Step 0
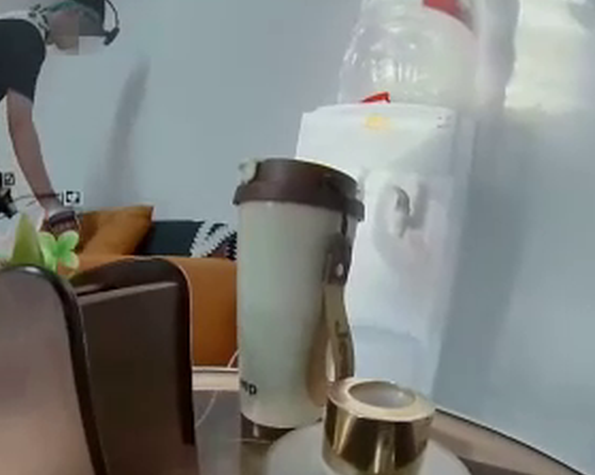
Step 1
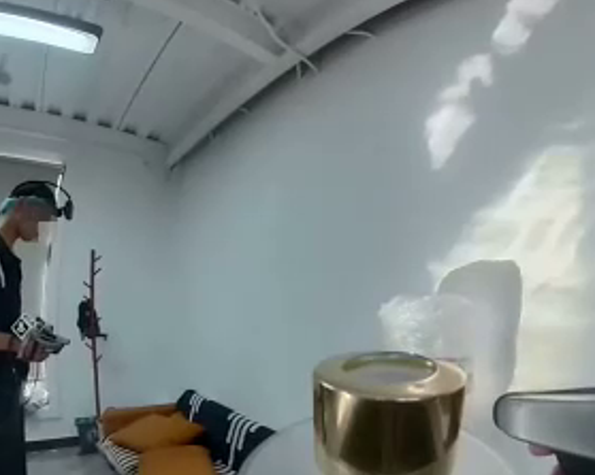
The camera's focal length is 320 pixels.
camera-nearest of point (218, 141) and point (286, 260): point (286, 260)
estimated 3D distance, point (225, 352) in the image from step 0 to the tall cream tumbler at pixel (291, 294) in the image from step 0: 88.5 cm
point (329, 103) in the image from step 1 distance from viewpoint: 181.6 cm
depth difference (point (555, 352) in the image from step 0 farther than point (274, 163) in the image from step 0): 36.9 cm
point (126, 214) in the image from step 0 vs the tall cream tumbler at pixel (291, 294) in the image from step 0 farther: point (126, 214) in the image from step 0
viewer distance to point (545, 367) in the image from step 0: 58.6 cm
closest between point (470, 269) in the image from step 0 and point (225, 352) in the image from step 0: point (470, 269) in the image from step 0
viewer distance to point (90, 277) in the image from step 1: 262.6 cm
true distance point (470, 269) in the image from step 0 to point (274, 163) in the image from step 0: 67.3 cm
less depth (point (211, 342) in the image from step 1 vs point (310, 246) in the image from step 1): point (310, 246) in the image from step 1
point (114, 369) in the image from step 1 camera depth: 267.5 cm
